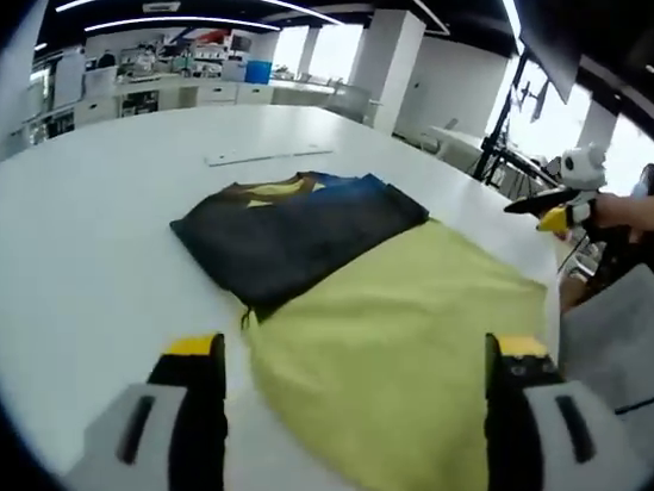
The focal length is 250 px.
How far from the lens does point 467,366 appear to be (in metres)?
0.18

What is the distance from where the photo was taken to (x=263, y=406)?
13.8cm

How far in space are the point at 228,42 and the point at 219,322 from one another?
23.945ft

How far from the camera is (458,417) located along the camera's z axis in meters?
0.14

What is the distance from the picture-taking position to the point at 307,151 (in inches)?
20.91

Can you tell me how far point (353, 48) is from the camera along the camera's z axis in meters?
4.47

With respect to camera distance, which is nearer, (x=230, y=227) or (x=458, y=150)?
(x=230, y=227)

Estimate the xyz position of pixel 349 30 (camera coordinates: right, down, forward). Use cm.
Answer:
(38.3, -511.5, 435.5)

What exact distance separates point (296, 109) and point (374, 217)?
0.88m

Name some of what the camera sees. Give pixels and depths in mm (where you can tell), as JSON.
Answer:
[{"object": "white bench", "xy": [69, 250]}, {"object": "shirt", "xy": [355, 298], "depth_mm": 225}]

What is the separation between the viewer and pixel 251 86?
2.00 meters

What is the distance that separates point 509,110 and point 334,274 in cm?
96.2

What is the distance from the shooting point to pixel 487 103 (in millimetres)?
3479

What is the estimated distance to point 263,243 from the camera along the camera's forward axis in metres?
0.25

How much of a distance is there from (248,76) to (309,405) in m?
2.89

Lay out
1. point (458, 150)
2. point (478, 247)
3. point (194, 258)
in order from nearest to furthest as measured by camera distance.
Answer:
point (194, 258) → point (478, 247) → point (458, 150)

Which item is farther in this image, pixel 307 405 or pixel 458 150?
pixel 458 150

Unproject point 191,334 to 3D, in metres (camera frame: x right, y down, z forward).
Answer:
(-0.107, 0.069, 0.166)
